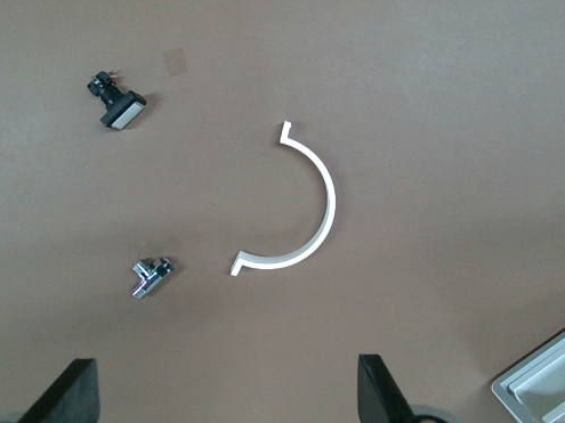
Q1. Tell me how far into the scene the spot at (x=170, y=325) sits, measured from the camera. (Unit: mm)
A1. 560 millimeters

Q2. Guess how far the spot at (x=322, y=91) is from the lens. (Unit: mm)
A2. 515 millimeters

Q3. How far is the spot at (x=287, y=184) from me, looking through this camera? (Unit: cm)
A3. 53.3 centimeters

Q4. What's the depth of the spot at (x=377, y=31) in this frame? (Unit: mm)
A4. 506 millimeters

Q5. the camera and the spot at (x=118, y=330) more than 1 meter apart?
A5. no

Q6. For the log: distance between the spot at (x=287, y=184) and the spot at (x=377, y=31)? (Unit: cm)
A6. 20.4 centimeters

